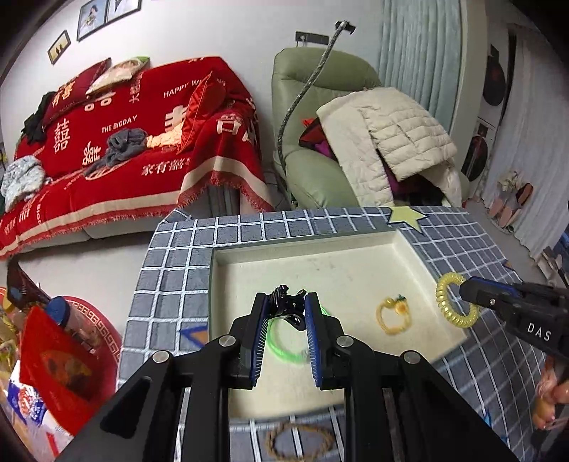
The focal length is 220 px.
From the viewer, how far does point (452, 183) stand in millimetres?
654

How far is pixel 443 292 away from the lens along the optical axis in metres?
0.14

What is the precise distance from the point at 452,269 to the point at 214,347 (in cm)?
39.9

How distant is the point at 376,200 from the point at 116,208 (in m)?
1.05

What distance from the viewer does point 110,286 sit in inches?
33.27

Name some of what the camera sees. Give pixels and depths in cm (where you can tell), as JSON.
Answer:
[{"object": "yellow spiral hair tie", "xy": [454, 302]}, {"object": "green armchair", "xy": [302, 121], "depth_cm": 94.9}, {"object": "orange charm", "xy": [393, 314], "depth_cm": 24.7}, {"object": "brown braided ring", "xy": [299, 441]}, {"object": "shallow cream tray", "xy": [355, 245], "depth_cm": 32.7}, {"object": "red sofa", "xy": [125, 141], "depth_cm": 85.3}]

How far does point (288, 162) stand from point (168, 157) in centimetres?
55.1

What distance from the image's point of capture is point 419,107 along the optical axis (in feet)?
2.05

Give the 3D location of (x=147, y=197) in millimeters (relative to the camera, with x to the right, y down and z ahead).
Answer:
(-588, -193, 778)

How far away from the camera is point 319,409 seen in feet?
0.55

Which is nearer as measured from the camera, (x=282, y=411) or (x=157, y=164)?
(x=282, y=411)

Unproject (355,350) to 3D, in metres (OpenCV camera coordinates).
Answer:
(0.024, 0.038, 0.069)

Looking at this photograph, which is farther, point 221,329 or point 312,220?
point 312,220

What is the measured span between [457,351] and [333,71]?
1328 mm

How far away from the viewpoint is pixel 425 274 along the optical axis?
0.27 metres

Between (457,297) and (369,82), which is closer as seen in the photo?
(457,297)

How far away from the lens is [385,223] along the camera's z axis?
1.272ft

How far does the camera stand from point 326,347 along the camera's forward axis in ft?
0.24
